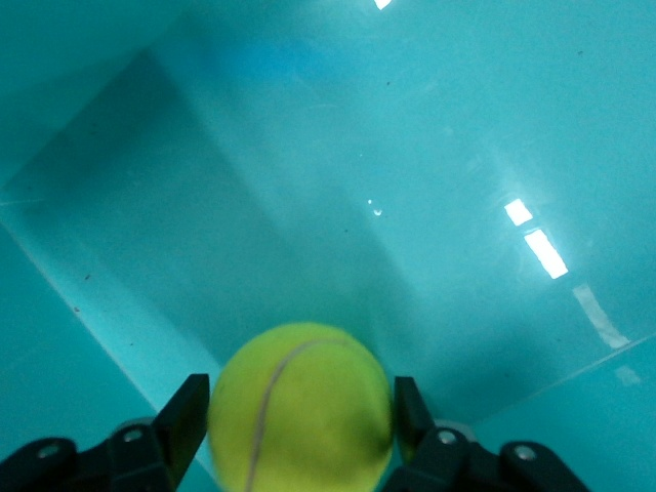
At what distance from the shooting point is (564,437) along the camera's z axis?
0.481 ft

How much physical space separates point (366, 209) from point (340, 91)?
47 mm

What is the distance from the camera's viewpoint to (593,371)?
16.2 cm

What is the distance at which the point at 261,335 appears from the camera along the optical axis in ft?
0.50

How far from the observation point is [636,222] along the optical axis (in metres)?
0.15

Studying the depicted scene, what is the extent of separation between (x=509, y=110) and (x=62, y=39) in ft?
0.53

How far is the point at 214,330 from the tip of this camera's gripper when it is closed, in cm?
5.4

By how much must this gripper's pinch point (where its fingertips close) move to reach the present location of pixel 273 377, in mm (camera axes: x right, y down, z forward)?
(-8, -17, -34)

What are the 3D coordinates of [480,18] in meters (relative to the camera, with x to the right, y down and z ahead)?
(0.054, -0.083, 0.142)

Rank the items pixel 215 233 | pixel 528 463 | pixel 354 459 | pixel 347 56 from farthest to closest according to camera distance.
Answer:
1. pixel 215 233
2. pixel 347 56
3. pixel 354 459
4. pixel 528 463

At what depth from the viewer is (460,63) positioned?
0.480 ft

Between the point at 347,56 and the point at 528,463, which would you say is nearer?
the point at 528,463

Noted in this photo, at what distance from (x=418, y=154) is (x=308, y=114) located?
0.153 feet

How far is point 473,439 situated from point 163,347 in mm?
150

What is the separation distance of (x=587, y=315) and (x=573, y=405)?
0.04m

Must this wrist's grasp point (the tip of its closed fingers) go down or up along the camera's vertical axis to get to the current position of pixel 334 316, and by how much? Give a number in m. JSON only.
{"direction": "up", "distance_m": 0.029}

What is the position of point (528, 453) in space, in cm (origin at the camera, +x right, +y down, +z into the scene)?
(5.0, 5.2, 10.0)

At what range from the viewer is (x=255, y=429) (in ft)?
0.41

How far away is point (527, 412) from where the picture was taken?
166mm

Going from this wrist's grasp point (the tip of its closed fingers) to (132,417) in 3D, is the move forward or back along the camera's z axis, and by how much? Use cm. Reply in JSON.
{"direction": "forward", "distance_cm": 2.9}

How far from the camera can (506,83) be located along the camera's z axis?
0.478ft

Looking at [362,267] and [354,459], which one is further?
[362,267]

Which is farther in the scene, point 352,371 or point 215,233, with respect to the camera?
point 215,233

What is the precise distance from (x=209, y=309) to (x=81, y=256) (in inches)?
2.67

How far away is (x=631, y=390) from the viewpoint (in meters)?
0.15

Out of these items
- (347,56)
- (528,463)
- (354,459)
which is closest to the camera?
(528,463)

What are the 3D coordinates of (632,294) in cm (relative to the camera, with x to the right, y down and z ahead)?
(12.1, 1.9, 15.6)
